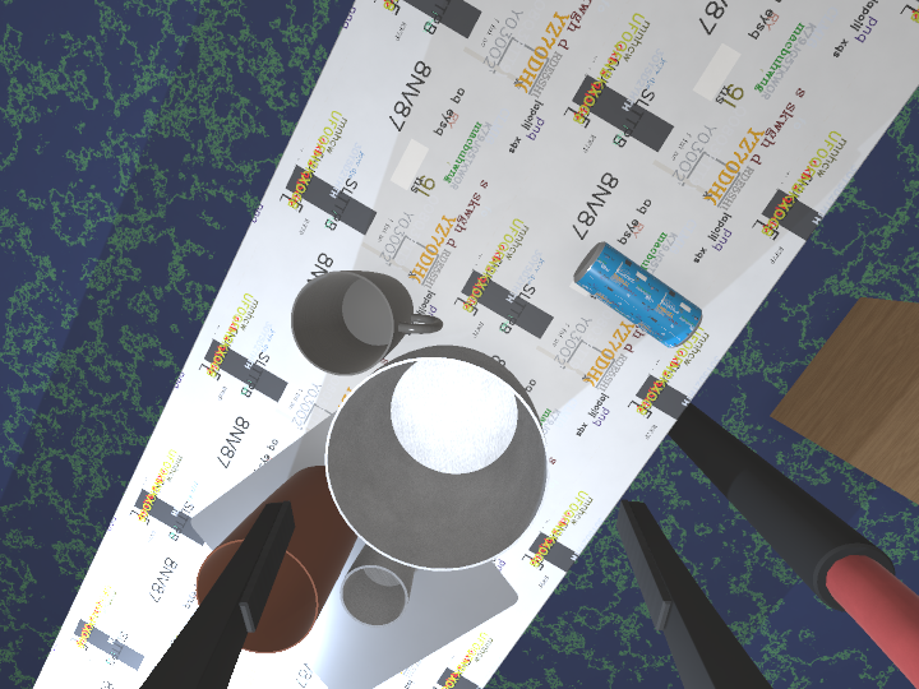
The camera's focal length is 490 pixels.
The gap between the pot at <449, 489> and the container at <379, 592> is 8 cm.
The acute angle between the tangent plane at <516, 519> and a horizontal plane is 88 deg.
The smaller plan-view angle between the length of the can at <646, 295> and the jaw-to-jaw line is 34 deg.
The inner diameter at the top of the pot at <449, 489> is 20 cm.
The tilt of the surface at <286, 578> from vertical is 1 deg.
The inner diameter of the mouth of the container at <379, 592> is 8 cm.
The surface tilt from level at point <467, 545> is 88 deg.
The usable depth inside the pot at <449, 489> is 16 cm.
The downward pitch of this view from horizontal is 79 deg.
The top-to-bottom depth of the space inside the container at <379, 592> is 7 cm.
